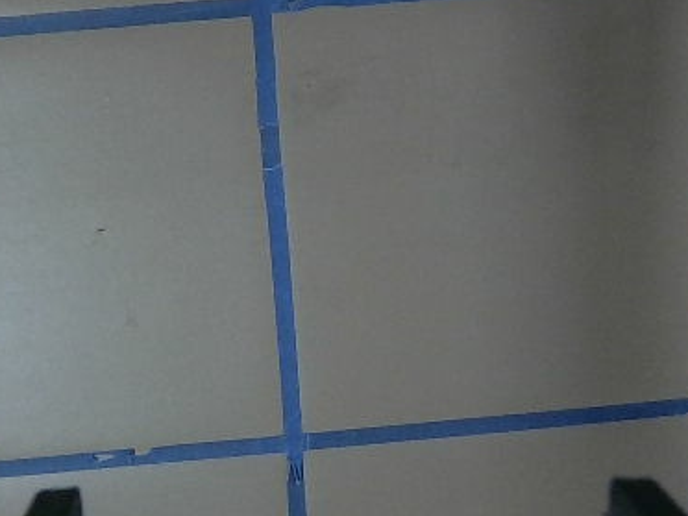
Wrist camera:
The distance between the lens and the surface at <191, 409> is 48.1 cm.
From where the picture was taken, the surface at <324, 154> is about 45.4 cm away.
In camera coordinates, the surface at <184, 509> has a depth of 49.5 cm.
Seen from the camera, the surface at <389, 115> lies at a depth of 45.3 cm.
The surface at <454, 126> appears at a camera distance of 45.8 cm.
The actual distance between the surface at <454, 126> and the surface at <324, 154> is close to 7.0 cm.
